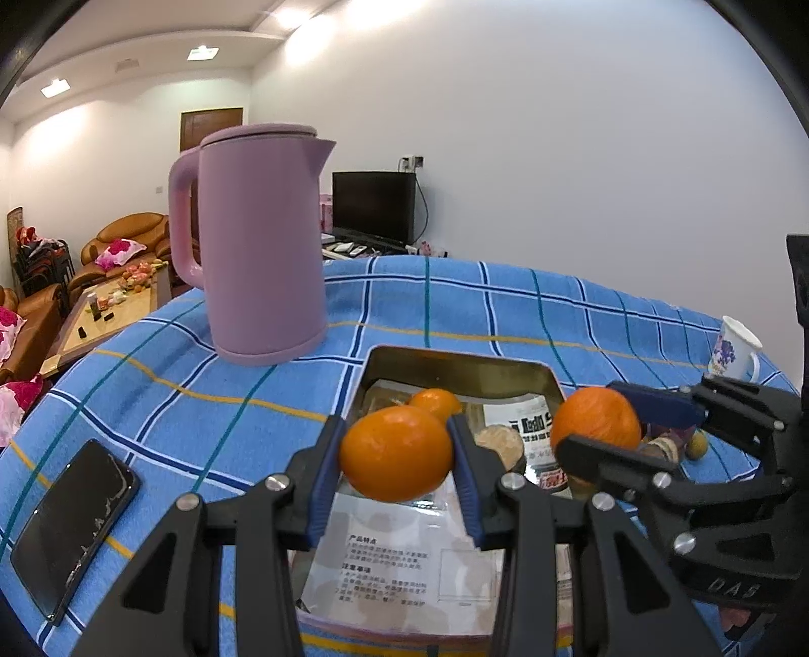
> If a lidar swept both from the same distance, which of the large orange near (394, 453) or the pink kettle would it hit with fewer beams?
the large orange
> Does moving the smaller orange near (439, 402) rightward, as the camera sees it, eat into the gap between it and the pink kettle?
no
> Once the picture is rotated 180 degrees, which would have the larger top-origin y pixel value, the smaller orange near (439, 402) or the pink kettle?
the pink kettle
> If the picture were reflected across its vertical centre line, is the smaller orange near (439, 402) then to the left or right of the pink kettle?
left
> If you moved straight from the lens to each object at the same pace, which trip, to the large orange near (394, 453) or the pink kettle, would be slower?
the pink kettle
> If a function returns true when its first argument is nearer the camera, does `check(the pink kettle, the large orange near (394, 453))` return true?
no
